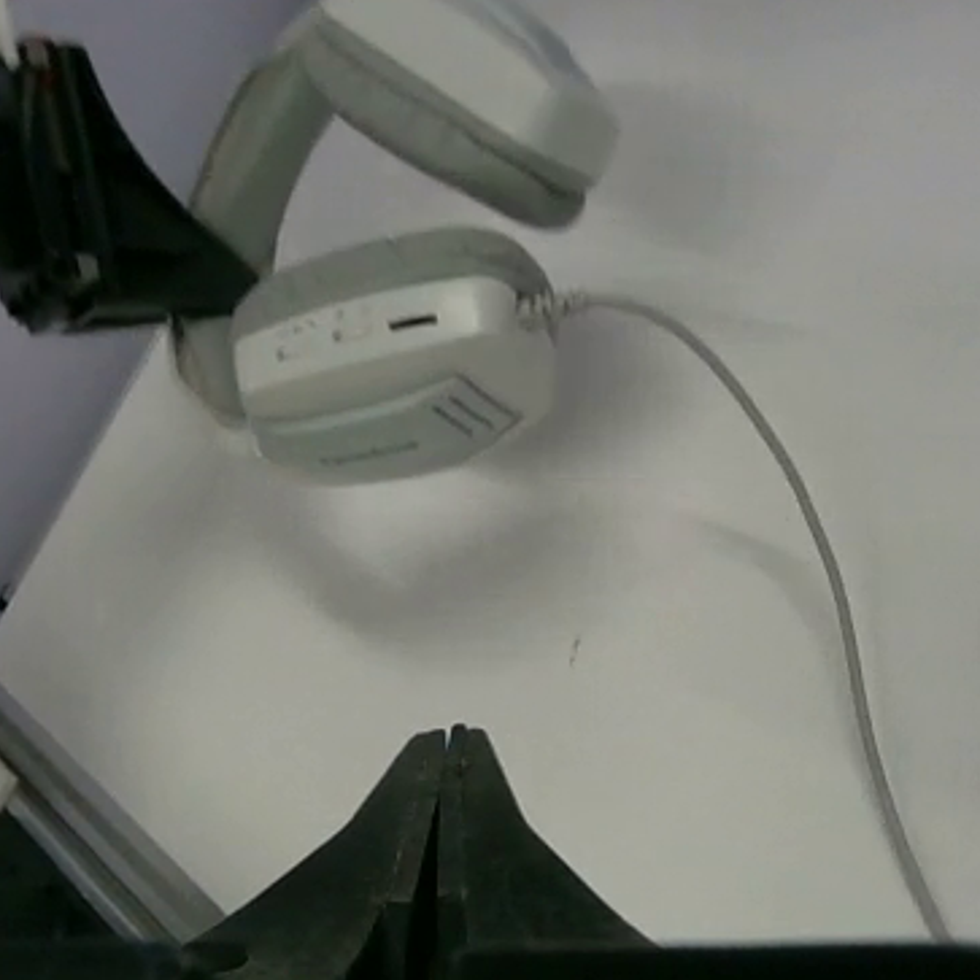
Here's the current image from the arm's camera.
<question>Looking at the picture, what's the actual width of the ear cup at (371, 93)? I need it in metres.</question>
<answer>roughly 0.022 m</answer>
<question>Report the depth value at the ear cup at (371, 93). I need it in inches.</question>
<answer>roughly 13.4 in</answer>
